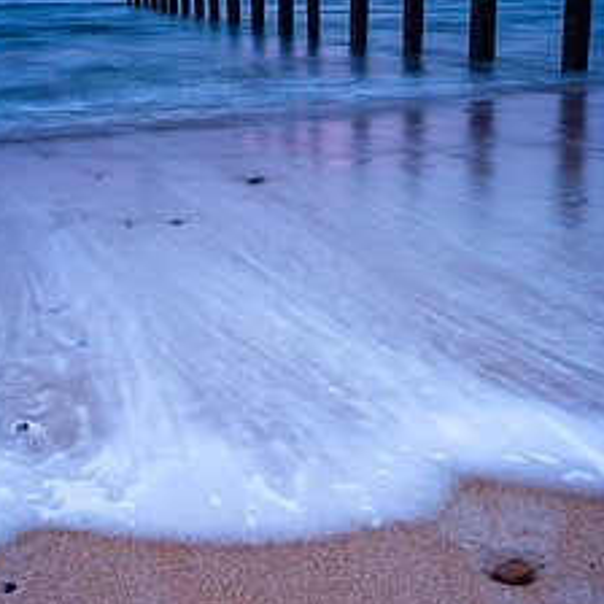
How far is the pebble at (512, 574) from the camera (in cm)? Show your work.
Opposite edges: (488, 572), (536, 572)
Real size ≈ 7.9 cm
Apparent size = 536 - 488 = 48 px
Focal length ≈ 830 px
Distance from the camera = focal length * real size / apparent size = 830 * 7.9 / 48 = 136.6 cm
